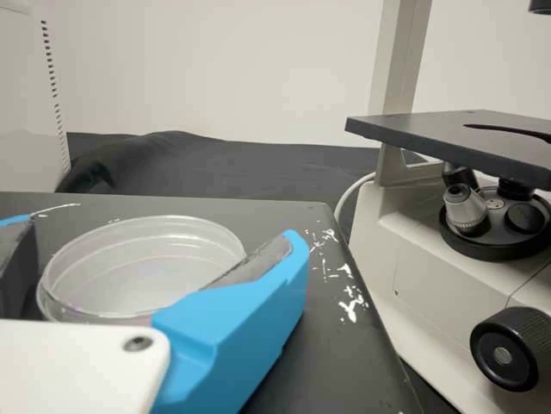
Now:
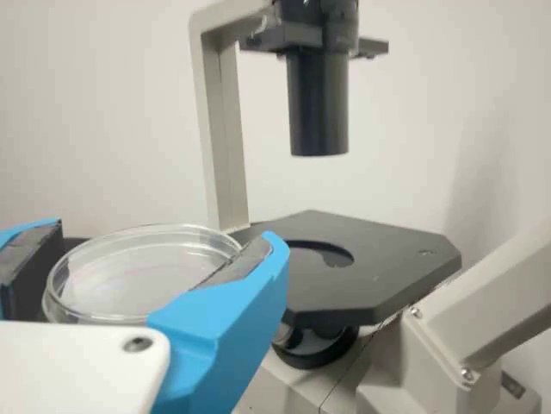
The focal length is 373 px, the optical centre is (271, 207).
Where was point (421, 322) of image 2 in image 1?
out of view
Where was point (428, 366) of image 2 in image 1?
out of view
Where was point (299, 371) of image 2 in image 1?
[474, 260]
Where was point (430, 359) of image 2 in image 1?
out of view
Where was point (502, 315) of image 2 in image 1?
out of view
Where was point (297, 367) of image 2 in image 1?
[472, 256]
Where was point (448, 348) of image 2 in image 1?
out of view
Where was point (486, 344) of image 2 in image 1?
out of view
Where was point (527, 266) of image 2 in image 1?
out of view
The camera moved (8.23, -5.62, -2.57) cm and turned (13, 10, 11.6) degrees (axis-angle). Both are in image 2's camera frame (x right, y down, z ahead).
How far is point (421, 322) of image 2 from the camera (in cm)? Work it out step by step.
Same point in image 1: out of view, so can't triangulate
Depth ~ 20.8 cm
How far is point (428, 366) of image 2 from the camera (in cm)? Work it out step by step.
Same point in image 1: out of view, so can't triangulate
Depth ~ 20.3 cm
